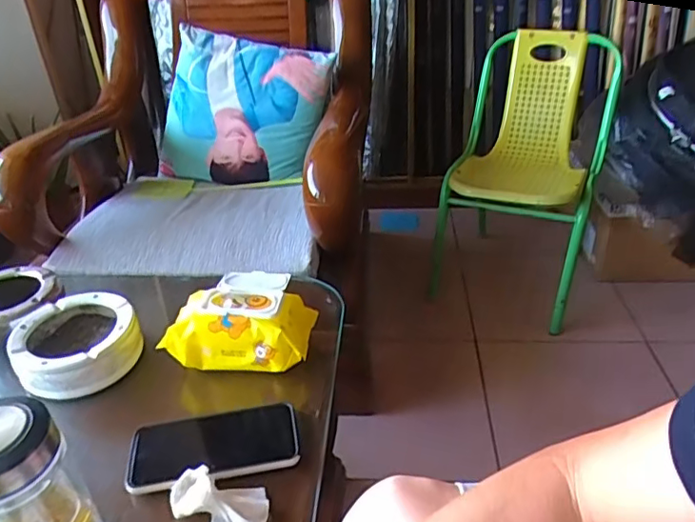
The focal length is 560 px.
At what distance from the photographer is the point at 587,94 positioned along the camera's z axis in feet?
4.942

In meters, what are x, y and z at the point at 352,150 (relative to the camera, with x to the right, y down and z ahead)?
(0.010, -0.212, 1.069)

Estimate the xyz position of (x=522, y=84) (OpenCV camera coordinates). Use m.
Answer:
(0.423, -0.428, 1.357)

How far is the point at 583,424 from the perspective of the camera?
4.662ft

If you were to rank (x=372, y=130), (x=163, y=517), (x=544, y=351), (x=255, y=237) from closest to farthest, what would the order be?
(x=163, y=517), (x=255, y=237), (x=544, y=351), (x=372, y=130)

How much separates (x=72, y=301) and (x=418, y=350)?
2.671 ft

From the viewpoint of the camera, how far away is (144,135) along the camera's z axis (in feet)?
5.289

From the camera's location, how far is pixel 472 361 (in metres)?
1.328

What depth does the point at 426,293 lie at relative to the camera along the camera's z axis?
153.7 centimetres

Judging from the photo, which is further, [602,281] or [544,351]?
[602,281]

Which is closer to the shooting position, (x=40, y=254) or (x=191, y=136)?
(x=40, y=254)

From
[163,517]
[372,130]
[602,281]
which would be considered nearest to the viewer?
[163,517]

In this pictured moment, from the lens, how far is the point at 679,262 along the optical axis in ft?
4.605

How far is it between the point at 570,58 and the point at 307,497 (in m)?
1.219

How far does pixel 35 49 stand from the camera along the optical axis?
6.320ft

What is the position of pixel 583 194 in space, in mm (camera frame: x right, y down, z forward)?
(536, -151, 1275)

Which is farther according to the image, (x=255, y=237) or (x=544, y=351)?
(x=544, y=351)

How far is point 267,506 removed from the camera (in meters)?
0.510

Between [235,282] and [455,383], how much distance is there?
797mm

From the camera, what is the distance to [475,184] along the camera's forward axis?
126.6 cm

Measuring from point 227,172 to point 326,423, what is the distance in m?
0.897

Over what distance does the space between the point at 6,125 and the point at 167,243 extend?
1176mm

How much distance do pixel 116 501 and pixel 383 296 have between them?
1.032m
